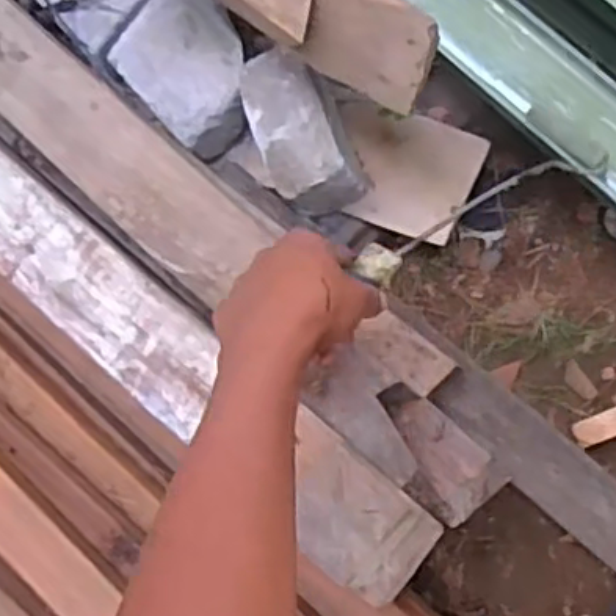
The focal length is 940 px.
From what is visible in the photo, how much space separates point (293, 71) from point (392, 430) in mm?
493

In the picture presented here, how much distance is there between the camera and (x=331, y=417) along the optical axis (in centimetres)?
106.4

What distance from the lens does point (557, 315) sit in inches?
51.26

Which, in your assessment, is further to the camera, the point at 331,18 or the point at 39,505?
the point at 39,505

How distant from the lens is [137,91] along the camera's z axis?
1.395 metres

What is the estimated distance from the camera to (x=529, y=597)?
1.241 metres

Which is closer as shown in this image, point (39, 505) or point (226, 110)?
point (39, 505)

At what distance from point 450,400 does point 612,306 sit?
0.276m

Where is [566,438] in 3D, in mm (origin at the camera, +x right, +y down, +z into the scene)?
(344, 172, 1206)

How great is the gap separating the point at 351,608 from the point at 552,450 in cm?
32.8

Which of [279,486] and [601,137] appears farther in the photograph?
[601,137]

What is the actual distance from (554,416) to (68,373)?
0.676m

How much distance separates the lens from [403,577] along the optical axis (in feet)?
3.272

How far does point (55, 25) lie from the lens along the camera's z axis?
1.462 metres

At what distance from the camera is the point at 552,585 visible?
1.231 m

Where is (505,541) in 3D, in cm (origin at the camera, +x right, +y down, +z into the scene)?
(27.5, 32.5, 126.7)

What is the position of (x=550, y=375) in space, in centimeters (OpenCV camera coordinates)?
(33.7, 9.3, 126.4)

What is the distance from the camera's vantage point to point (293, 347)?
50.7 centimetres

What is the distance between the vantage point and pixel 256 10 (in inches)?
40.61

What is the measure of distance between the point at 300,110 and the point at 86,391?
48.3 centimetres

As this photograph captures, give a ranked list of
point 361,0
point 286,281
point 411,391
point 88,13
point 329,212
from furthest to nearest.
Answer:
point 88,13 → point 329,212 → point 411,391 → point 361,0 → point 286,281

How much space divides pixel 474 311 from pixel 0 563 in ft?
2.298

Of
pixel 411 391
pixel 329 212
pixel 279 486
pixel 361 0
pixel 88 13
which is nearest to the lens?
pixel 279 486
